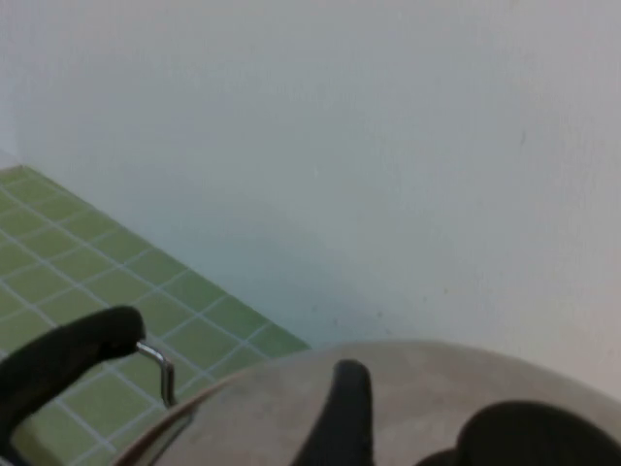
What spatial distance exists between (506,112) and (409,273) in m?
0.121

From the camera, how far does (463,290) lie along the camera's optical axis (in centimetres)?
35.6

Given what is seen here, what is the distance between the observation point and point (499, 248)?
12.95 inches

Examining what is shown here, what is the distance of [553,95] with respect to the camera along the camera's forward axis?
0.278 meters

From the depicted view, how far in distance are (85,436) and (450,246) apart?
24.2cm

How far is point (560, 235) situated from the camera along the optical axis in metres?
0.305

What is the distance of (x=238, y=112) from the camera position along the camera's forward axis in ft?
1.323

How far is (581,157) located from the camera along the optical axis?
11.09 inches

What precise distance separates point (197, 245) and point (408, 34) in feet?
0.857

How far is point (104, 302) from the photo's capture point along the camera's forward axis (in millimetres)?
451

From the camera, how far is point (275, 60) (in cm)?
36.7

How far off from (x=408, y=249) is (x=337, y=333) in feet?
0.360

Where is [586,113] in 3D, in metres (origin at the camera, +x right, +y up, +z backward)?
(0.127, 0.061, -0.272)

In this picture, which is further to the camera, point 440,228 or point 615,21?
point 440,228

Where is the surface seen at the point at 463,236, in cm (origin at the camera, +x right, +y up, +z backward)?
(8.9, 0.5, -33.9)

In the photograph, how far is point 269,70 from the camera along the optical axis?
373mm

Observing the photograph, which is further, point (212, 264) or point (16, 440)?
point (212, 264)

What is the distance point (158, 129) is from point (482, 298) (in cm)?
27.5

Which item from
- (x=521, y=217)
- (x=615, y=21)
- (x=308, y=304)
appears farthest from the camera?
(x=308, y=304)

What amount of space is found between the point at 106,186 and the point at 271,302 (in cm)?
19.6

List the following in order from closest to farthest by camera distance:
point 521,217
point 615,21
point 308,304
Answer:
point 615,21 < point 521,217 < point 308,304

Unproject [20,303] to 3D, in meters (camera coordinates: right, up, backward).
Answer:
(-0.213, -0.043, -0.439)
